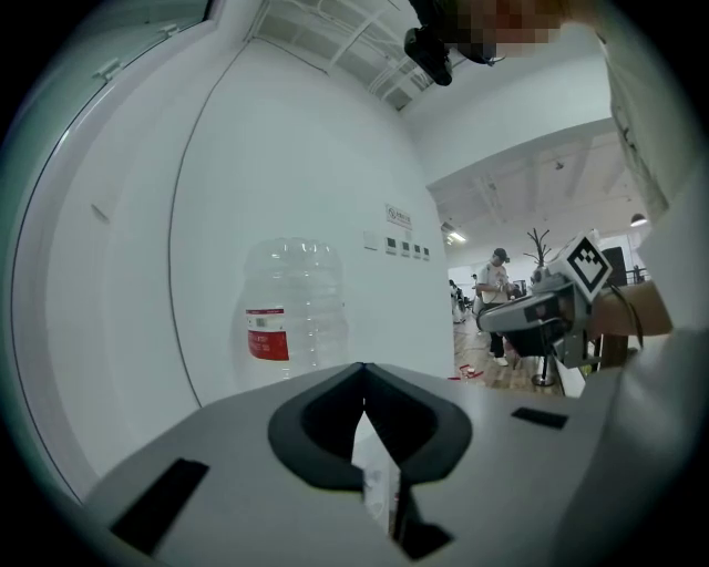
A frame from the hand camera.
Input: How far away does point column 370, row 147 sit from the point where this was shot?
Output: 932 mm
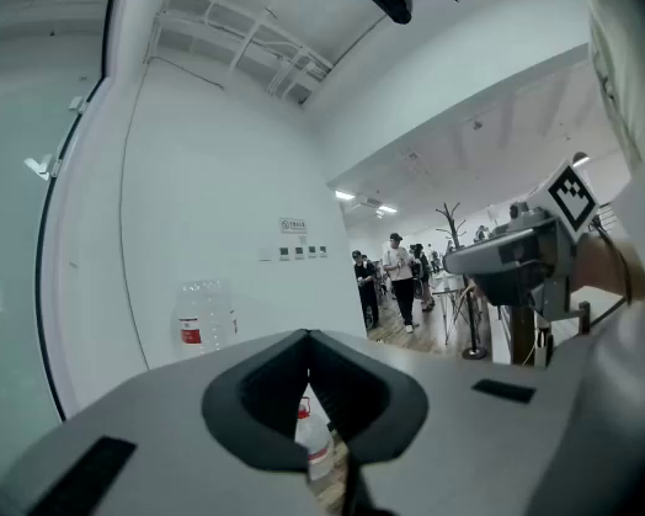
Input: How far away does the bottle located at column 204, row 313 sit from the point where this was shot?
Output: 627 mm
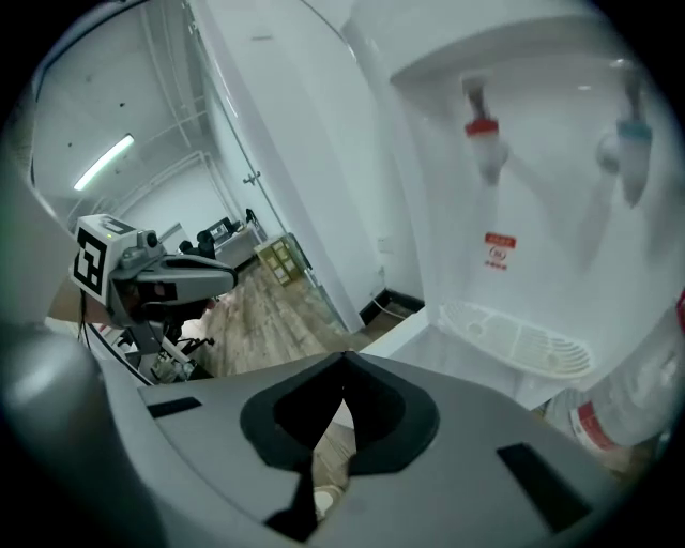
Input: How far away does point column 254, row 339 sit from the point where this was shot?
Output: 1114 mm
